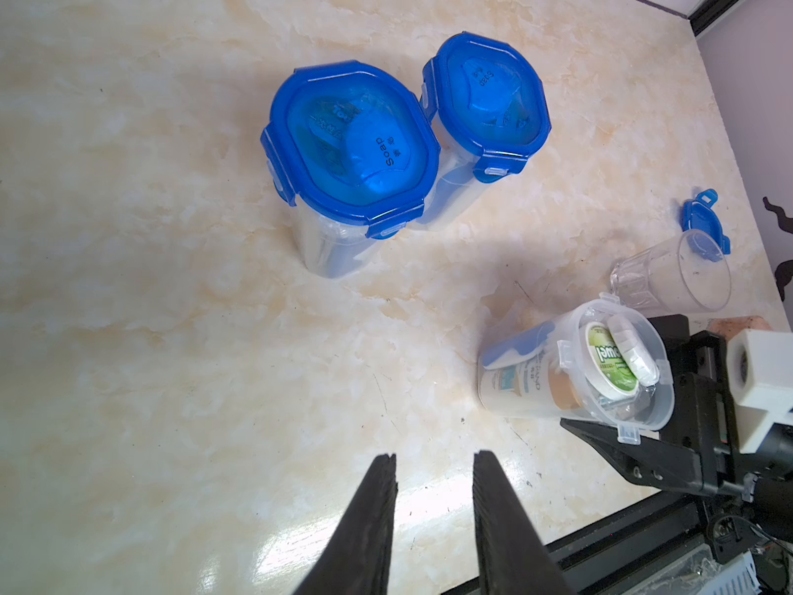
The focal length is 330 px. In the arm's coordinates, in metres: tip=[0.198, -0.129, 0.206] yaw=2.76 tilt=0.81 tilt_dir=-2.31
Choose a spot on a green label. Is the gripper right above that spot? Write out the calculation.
Green label: at (613, 366)
Going straight down, the gripper lands at: (348, 417)
Error right in the image: about 0.142 m
Error up in the image: about 0.033 m
Image right, in the arm's axes = (cos(yaw), sin(yaw)) = (cos(2.76), sin(2.76)) = (-0.928, 0.372)
Image up, in the arm's axes = (-sin(yaw), cos(yaw)) = (-0.372, -0.928)
Move = error right * image right + error up * image up = 0.142 * (-0.928, 0.372) + 0.033 * (-0.372, -0.928) = (-0.144, 0.022) m
Target = tip + move = (0.198, -0.129) + (-0.144, 0.022) = (0.054, -0.107) m
Distance to move = sqrt((-0.144)^2 + 0.022^2) = 0.146 m
Lined up (within 0.02 m)? 0.146 >= 0.02, so no
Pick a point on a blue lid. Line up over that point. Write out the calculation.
Blue lid: at (353, 149)
Going straight down, the gripper lands at: (348, 417)
Error right in the image: about -0.024 m
Error up in the image: about 0.128 m
Image right, in the arm's axes = (cos(yaw), sin(yaw)) = (cos(2.76), sin(2.76)) = (-0.928, 0.372)
Image up, in the arm's axes = (-sin(yaw), cos(yaw)) = (-0.372, -0.928)
Move = error right * image right + error up * image up = -0.024 * (-0.928, 0.372) + 0.128 * (-0.372, -0.928) = (-0.025, -0.128) m
Target = tip + move = (0.198, -0.129) + (-0.025, -0.128) = (0.173, -0.257) m
Distance to move = sqrt((-0.025)^2 + (-0.128)^2) = 0.130 m
Already lined up (within 0.02 m)? 0.130 >= 0.02, so no
